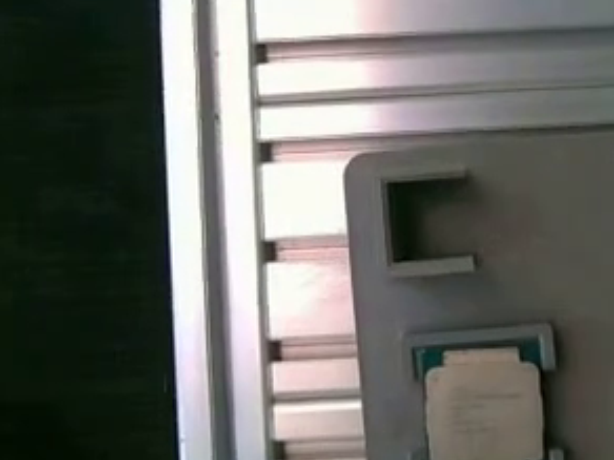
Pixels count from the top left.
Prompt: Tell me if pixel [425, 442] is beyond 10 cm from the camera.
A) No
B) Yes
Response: B

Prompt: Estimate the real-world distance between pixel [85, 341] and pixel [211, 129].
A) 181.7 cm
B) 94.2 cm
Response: B

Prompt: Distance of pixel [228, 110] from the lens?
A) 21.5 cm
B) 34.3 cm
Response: B

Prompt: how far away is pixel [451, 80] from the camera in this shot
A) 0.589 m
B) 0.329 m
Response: B

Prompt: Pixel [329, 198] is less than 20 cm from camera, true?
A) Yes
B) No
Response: B

